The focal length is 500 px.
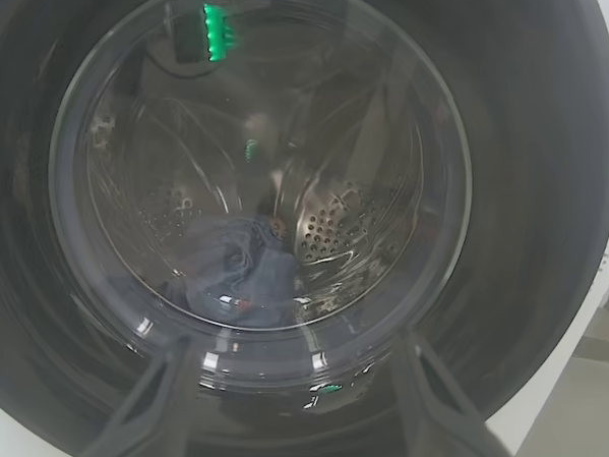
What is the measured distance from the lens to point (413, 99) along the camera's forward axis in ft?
1.134

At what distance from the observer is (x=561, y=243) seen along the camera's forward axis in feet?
1.155

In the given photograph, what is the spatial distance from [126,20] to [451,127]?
216mm

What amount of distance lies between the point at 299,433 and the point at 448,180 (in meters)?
0.233

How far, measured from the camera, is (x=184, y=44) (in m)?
0.330

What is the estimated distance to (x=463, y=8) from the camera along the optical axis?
30.8cm

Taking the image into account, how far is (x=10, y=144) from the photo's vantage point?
0.318 metres

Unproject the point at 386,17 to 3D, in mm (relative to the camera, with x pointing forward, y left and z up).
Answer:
(317, -51, 126)

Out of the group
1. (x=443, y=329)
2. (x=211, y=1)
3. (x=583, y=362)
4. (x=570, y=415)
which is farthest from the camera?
(x=583, y=362)

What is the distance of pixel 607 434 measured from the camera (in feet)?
3.402

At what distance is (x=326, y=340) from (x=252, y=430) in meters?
0.097

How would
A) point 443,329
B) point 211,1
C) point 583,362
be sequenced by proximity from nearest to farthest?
1. point 211,1
2. point 443,329
3. point 583,362

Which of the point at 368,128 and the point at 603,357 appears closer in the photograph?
the point at 368,128

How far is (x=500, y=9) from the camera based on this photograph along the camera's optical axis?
11.95 inches

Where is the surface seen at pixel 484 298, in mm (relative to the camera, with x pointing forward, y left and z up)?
(373, -138, -54)

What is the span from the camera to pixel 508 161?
13.57 inches

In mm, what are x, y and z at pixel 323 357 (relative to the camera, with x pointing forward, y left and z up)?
(417, -18, -112)

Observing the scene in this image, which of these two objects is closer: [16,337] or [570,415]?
[16,337]

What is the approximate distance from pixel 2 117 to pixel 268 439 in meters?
0.297

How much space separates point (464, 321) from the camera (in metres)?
0.379

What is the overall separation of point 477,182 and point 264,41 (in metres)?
0.172

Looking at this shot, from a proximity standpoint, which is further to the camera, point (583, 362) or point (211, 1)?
point (583, 362)

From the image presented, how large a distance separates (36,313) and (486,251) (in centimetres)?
32.6
